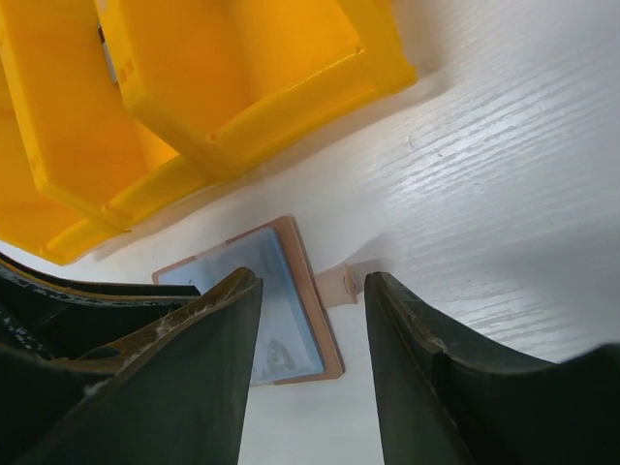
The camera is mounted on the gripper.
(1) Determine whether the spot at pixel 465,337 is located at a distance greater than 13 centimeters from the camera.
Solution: Nope
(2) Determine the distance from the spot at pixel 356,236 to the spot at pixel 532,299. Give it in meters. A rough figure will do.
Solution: 0.09 meters
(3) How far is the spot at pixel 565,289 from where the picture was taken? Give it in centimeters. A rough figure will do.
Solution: 18 centimeters
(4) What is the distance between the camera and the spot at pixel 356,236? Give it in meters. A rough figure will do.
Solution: 0.24 meters
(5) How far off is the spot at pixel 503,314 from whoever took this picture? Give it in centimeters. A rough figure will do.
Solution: 20 centimeters
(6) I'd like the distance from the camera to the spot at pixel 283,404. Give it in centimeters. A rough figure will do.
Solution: 29 centimeters
